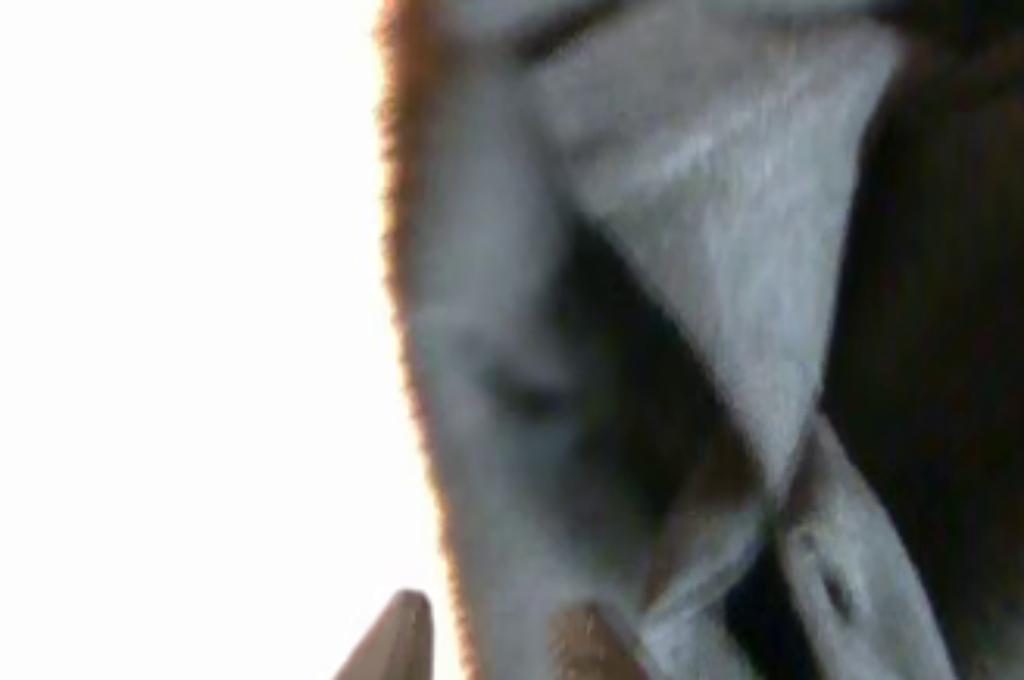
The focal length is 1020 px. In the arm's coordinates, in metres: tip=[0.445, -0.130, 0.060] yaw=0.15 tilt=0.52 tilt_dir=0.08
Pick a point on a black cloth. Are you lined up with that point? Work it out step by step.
Black cloth: pixel (944, 113)
Spot straight below the gripper: (266, 324)
Offset right in the image ≈ 0.115 m
Offset up in the image ≈ 0.018 m
Image right, in the arm's axes = (cos(yaw), sin(yaw)) = (cos(0.15), sin(0.15)) = (0.989, 0.149)
Image up, in the arm's axes = (-sin(yaw), cos(yaw)) = (-0.149, 0.989)
Move = offset right × image right + offset up × image up = 0.115 × (0.989, 0.149) + 0.018 × (-0.149, 0.989) = (0.111, 0.035) m
New position = tip + move = (0.445, -0.130) + (0.111, 0.035) = (0.556, -0.095) m
Distance to move = √(0.111² + 0.035²) = 0.116 m
Lined up (within 0.02 m)? 0.116 ≥ 0.02, so no
